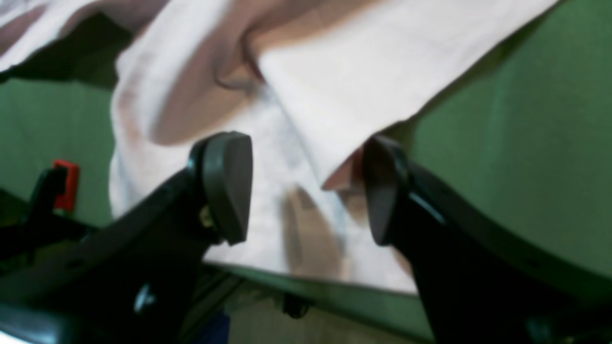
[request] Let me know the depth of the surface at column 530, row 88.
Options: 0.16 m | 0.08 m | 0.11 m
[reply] 0.11 m
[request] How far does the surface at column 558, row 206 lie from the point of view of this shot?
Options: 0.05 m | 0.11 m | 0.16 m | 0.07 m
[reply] 0.11 m
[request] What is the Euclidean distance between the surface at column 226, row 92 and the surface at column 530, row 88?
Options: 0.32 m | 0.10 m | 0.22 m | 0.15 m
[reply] 0.15 m
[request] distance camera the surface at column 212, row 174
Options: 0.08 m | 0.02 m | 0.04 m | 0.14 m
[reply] 0.08 m
